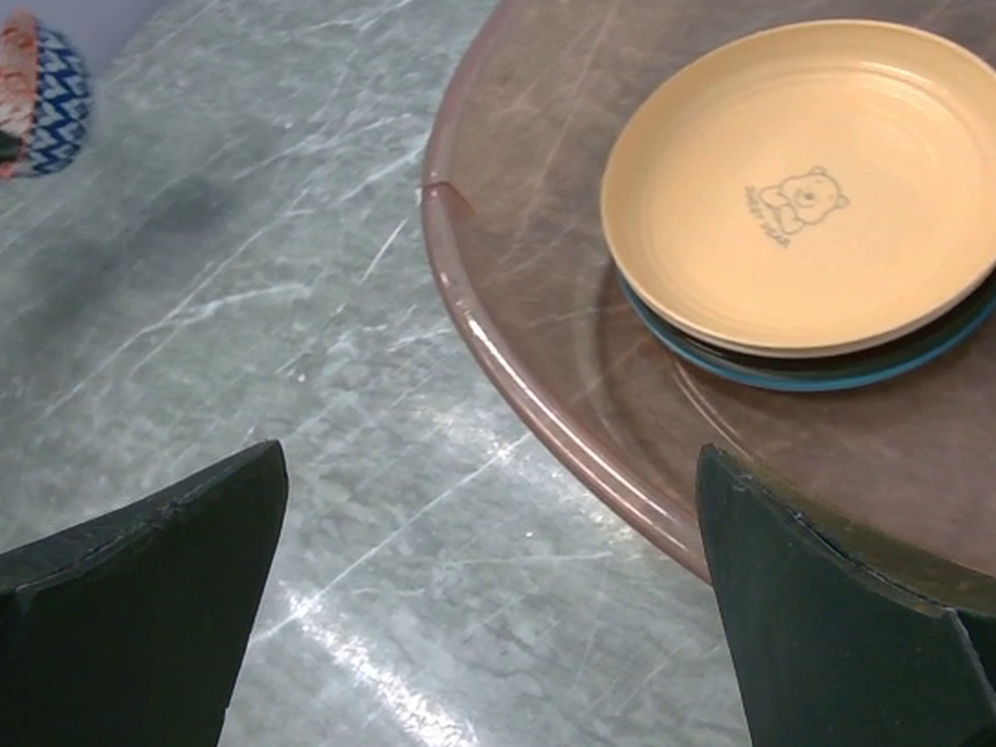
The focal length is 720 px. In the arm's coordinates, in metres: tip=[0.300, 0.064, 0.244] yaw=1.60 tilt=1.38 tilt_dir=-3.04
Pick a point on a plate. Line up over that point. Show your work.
Plate: pixel (822, 182)
Where the gripper would land: (674, 629)
Gap right in the image ≈ 0.104 m
Gap up in the image ≈ 0.210 m
Image right, in the arm's axes = (cos(yaw), sin(yaw)) = (cos(1.60), sin(1.60)) = (-0.029, 1.000)
Image up, in the arm's axes = (-sin(yaw), cos(yaw)) = (-1.000, -0.029)
Move = gap right * image right + gap up * image up = 0.104 * (-0.029, 1.000) + 0.210 * (-1.000, -0.029) = (-0.213, 0.098) m
Target = tip + move = (0.300, 0.064) + (-0.213, 0.098) = (0.087, 0.162) m
Distance to move = sqrt((-0.213)^2 + 0.098^2) = 0.234 m
Lined up before moving (within 0.02 m)? 0.234 >= 0.02, so no
